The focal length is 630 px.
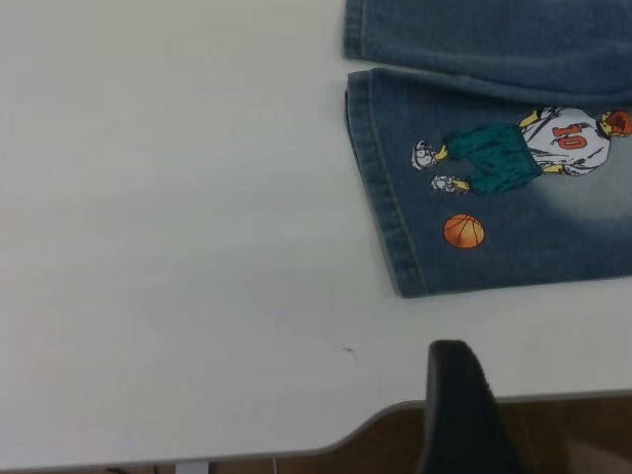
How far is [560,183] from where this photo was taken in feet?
1.436

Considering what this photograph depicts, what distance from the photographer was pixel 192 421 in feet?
1.194

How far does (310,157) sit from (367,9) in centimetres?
15.5

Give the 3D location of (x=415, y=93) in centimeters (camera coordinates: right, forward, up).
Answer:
(7.5, 47.5, 10.8)

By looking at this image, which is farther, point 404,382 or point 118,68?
point 118,68

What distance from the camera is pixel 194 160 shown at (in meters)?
0.460

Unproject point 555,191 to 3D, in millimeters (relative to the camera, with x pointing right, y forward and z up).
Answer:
(165, 434, 32)

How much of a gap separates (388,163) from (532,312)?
142 millimetres

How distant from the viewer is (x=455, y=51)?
49.6 centimetres

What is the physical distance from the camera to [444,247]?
0.413 m

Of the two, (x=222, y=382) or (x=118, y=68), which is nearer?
(x=222, y=382)

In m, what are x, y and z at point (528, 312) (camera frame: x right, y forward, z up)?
(0.131, 0.388, -0.047)

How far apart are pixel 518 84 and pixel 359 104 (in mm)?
119

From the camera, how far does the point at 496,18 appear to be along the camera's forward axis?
0.513m

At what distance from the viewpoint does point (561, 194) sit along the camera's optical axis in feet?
1.418

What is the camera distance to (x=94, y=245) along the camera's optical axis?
16.85 inches

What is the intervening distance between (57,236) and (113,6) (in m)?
0.226

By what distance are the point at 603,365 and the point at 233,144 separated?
288 mm

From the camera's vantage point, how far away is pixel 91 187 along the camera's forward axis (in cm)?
45.3

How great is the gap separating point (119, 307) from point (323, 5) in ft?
0.998
